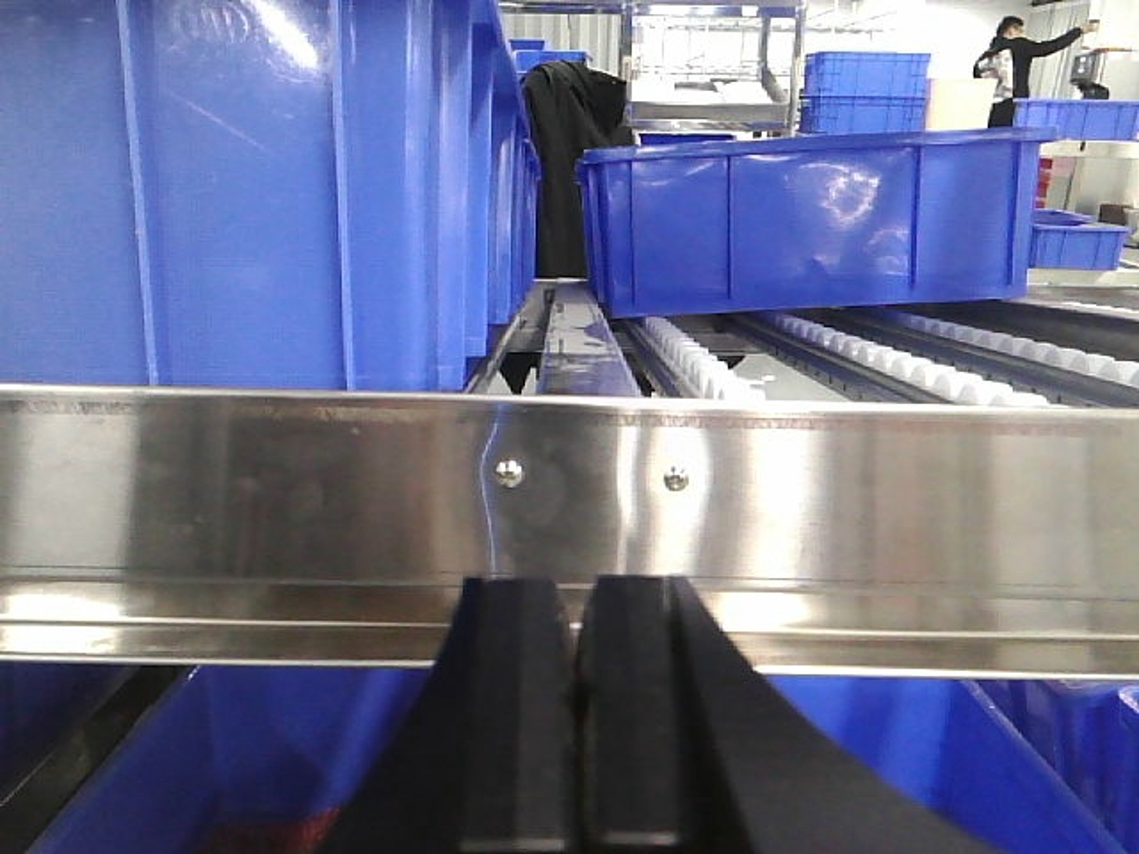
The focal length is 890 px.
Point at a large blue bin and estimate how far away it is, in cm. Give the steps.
Pixel: (892, 217)
Edge pixels: (589, 233), (1031, 211)
Size in the image = √((1031 - 589)² + (233 - 211)²) = 443 px
Actual size ≈ 43.8 cm
Distance from the camera = focal length × actual size / size in the image = 890 × 43.8 / 443 = 88.0 cm
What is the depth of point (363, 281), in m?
0.304
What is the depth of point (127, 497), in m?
0.299
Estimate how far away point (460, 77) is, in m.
0.316
